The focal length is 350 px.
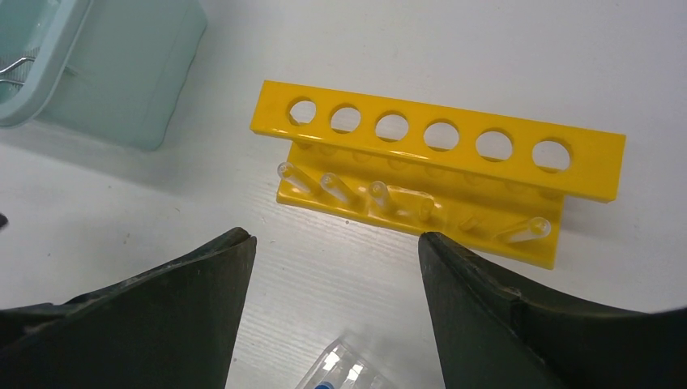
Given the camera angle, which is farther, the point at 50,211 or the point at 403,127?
the point at 50,211

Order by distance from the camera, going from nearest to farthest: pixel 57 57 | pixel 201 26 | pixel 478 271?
pixel 478 271
pixel 57 57
pixel 201 26

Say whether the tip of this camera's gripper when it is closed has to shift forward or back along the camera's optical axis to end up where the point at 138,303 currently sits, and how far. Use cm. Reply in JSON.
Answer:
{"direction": "back", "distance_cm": 7.7}

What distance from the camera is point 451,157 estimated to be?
0.694ft

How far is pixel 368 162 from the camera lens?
30.3 cm

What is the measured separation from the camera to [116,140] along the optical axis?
31.6 centimetres

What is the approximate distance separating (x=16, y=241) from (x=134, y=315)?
453mm

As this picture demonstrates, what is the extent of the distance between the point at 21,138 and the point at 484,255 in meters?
0.530

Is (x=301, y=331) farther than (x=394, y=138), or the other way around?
(x=301, y=331)

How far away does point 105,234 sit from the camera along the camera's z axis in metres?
0.363

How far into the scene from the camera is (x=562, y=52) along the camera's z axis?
300 millimetres

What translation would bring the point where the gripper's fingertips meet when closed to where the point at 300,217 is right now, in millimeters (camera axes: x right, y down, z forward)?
(-34, 4, 171)

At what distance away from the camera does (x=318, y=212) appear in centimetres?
31.8

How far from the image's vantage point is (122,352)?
0.062m

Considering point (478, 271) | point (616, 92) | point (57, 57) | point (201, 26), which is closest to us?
point (478, 271)

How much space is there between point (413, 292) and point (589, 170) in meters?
0.155

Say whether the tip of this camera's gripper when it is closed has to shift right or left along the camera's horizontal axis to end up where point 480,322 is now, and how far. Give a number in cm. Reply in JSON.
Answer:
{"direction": "right", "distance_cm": 3.7}

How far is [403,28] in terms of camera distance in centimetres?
33.7

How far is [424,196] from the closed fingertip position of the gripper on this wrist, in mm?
159

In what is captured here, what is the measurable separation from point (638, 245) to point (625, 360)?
11.10 inches

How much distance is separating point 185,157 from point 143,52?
0.104m

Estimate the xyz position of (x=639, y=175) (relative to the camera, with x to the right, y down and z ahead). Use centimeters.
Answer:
(23.2, -1.4, 26.9)

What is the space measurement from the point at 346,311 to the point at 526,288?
0.228 metres

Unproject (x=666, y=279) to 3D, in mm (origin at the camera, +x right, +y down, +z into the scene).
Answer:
(237, 63, 251)

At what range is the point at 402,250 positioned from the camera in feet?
0.970

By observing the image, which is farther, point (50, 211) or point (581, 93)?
point (50, 211)

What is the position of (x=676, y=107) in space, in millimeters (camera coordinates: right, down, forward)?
(264, -68, 273)
